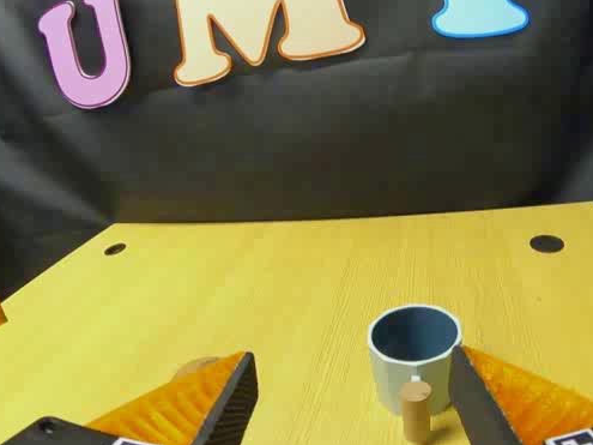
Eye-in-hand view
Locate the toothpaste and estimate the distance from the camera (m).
I'd need a view that shows the toothpaste, and this one doesn't.
Point to the wooden handle.
[415, 412]
